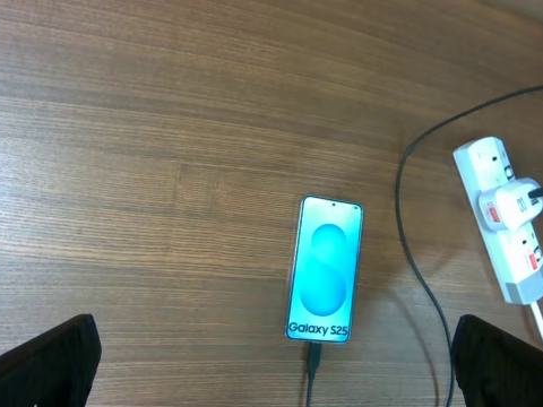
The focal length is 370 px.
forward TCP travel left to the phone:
24 cm.
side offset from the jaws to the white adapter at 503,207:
Right by 25 cm.
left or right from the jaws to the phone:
Right.
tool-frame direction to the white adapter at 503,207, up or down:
Down.
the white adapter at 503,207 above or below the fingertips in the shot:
Above.
